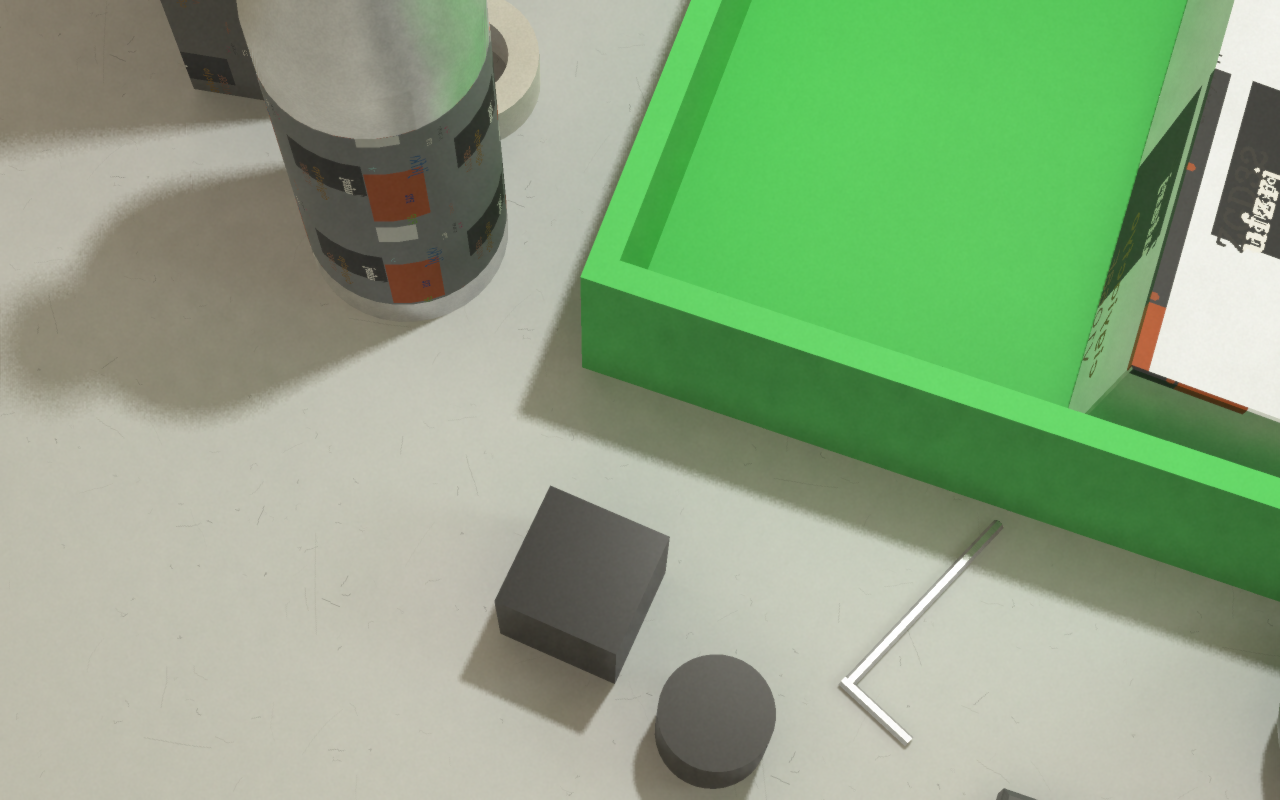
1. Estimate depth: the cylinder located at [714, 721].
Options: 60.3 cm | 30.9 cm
60.3 cm
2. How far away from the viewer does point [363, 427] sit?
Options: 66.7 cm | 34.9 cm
66.7 cm
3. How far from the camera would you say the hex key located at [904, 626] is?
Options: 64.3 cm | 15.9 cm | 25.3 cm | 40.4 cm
64.3 cm
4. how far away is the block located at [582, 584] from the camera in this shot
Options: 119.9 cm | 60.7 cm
60.7 cm
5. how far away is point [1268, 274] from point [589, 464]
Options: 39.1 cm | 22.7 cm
22.7 cm
